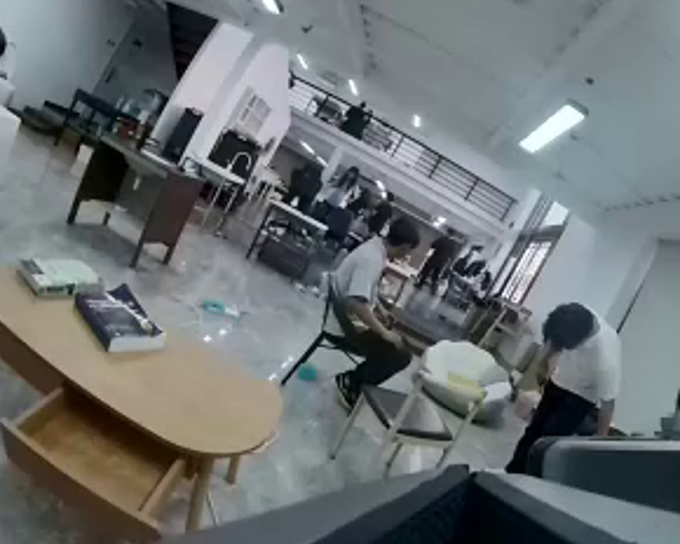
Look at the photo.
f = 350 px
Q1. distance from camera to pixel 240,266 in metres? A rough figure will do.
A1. 4.2

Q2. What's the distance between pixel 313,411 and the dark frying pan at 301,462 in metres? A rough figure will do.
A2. Not visible

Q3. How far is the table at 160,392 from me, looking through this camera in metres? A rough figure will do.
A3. 0.9

